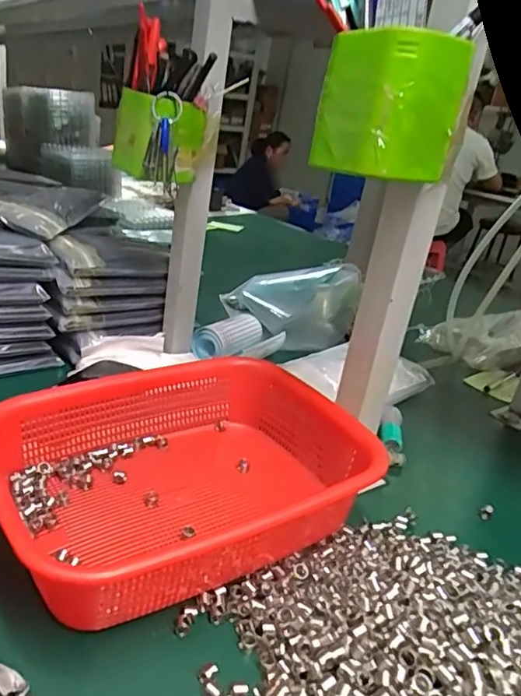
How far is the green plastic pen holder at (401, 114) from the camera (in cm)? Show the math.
Opposite edges: (408, 27), (375, 178)
Real size ≈ 9.8 cm
Apparent size = √((408 - 375)² + (178 - 27)²) = 155 px
Focal length ≈ 560 px
Depth = focal length · real size / apparent size = 560 · 9.8 / 155 = 35.4 cm
